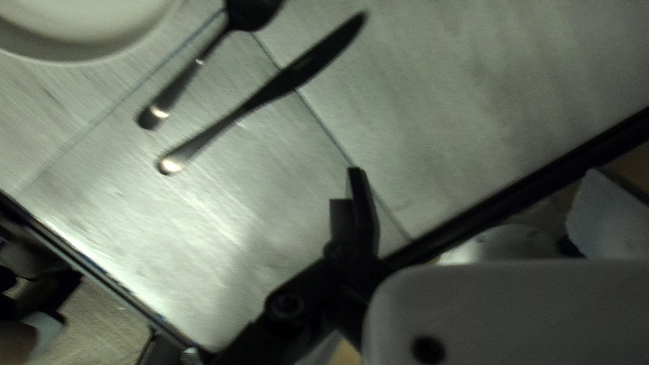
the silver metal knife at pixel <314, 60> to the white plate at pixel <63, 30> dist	8.3 inches
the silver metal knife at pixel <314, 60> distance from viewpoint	12.7 inches
